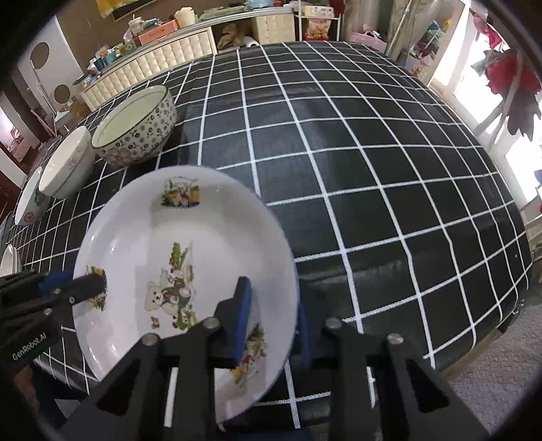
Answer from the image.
How much distance separates the camera from the desk @ (373, 170)? 17 centimetres
How much distance separates the camera from the spot at pixel (368, 299)? 13 centimetres
How much distance separates the camera from the spot at pixel (140, 169)? 20 centimetres
How much distance separates the camera from the spot at pixel (147, 299)? 13 centimetres
How much distance separates the camera from the spot at pixel (225, 314)? 9 centimetres
